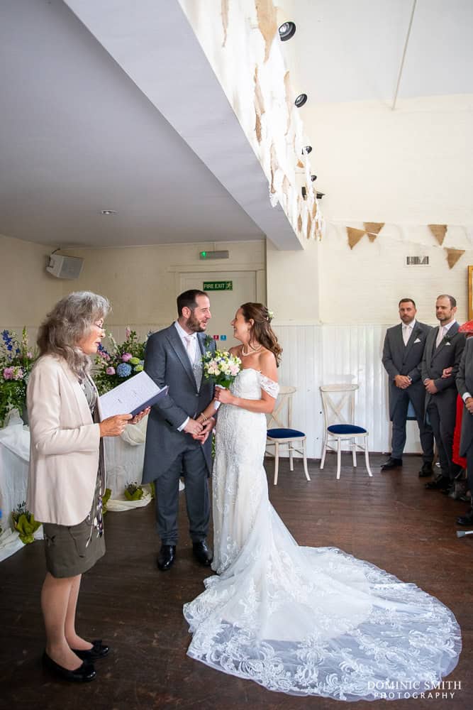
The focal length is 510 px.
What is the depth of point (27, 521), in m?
3.85
